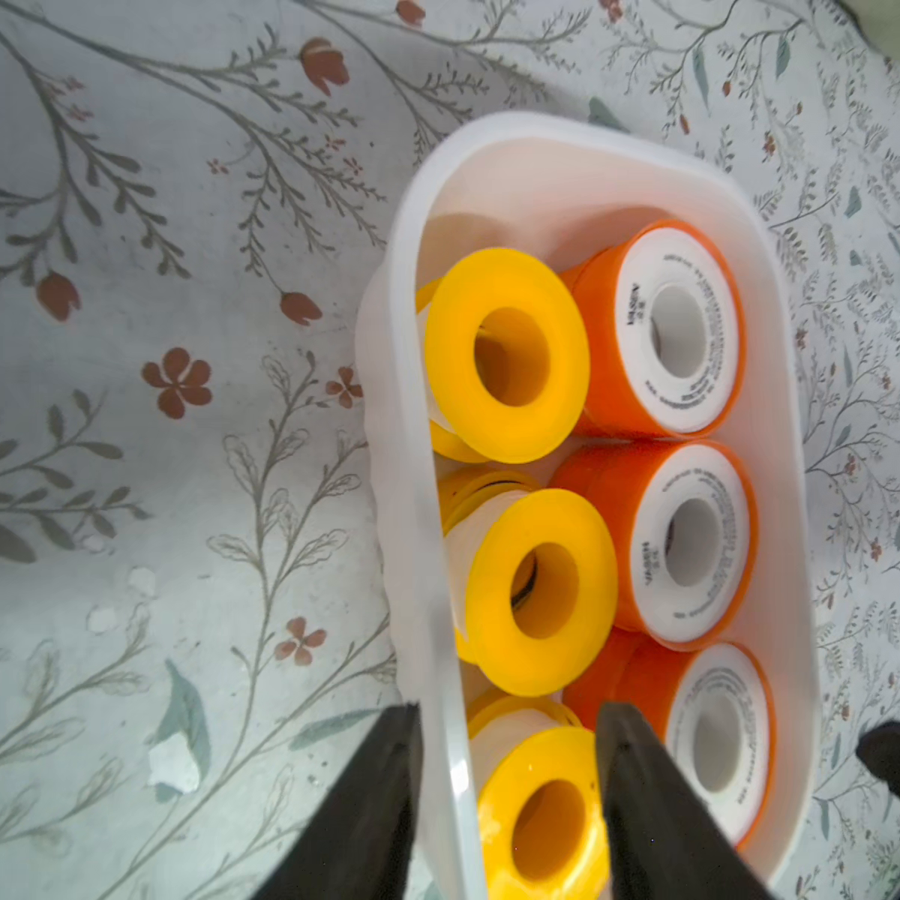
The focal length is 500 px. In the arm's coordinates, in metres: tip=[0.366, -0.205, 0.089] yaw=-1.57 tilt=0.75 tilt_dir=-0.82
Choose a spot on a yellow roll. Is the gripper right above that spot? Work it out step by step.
Yellow roll: pixel (499, 323)
Where the gripper would land: (385, 622)
Gap right in the image ≈ 0.024 m
Gap up in the image ≈ 0.085 m
Image right, in the arm's axes = (cos(yaw), sin(yaw)) = (cos(-1.57), sin(-1.57)) = (0.001, -1.000)
Image up, in the arm's axes = (-sin(yaw), cos(yaw)) = (1.000, 0.001)
Move = gap right × image right + gap up × image up = 0.024 × (0.001, -1.000) + 0.085 × (1.000, 0.001) = (0.085, -0.024) m
Goal = tip + move = (0.366, -0.205) + (0.085, -0.024) = (0.451, -0.229) m
Distance to move = √(0.085² + (-0.024)²) = 0.088 m
Lined up (within 0.02 m)? 0.088 ≥ 0.02, so no
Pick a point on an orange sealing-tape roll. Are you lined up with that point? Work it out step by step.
Orange sealing-tape roll: pixel (655, 292)
Where the gripper would land: (385, 622)
Gap right in the image ≈ 0.075 m
Gap up in the image ≈ 0.099 m
Image right, in the arm's axes = (cos(yaw), sin(yaw)) = (cos(-1.57), sin(-1.57)) = (0.001, -1.000)
Image up, in the arm's axes = (-sin(yaw), cos(yaw)) = (1.000, 0.001)
Move = gap right × image right + gap up × image up = 0.075 × (0.001, -1.000) + 0.099 × (1.000, 0.001) = (0.099, -0.075) m
Goal = tip + move = (0.366, -0.205) + (0.099, -0.075) = (0.465, -0.280) m
Distance to move = √(0.099² + (-0.075)²) = 0.124 m
Lined up (within 0.02 m)? 0.124 ≥ 0.02, so no
